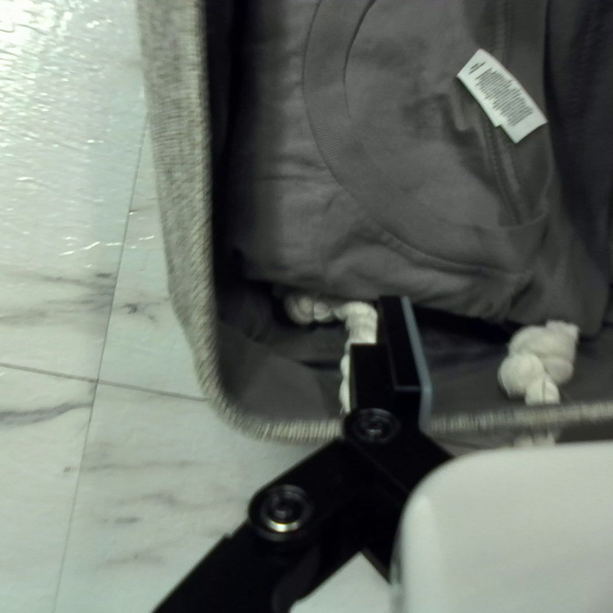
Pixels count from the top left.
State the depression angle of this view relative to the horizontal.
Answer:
around 80 deg
